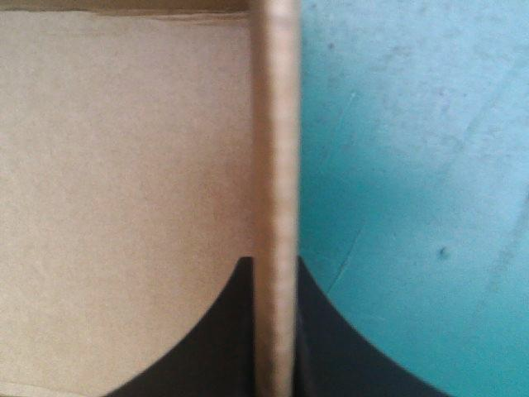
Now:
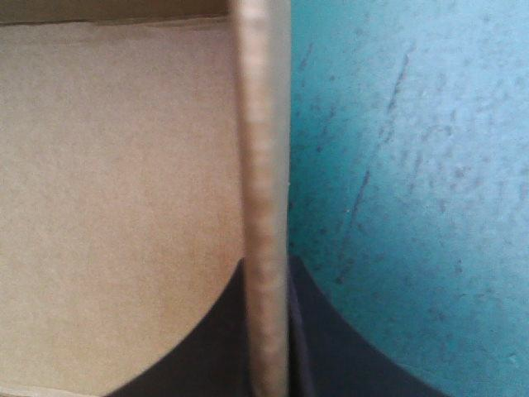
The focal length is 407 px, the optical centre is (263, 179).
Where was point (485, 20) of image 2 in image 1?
out of view
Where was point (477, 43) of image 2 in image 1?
out of view
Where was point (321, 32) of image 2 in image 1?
out of view
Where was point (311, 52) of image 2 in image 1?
out of view
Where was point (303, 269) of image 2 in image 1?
on the gripper
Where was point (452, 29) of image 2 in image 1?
out of view
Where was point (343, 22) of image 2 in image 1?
out of view
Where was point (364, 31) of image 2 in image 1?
out of view
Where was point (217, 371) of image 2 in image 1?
on the gripper
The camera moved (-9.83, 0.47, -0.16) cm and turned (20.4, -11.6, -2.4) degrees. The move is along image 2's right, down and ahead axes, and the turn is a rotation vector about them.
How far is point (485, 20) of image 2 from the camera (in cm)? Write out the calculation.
In image 1: out of view, so can't triangulate
Estimated depth ~ 17.6 cm
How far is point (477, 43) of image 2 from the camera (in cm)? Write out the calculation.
In image 1: out of view, so can't triangulate
Estimated depth ~ 17.6 cm
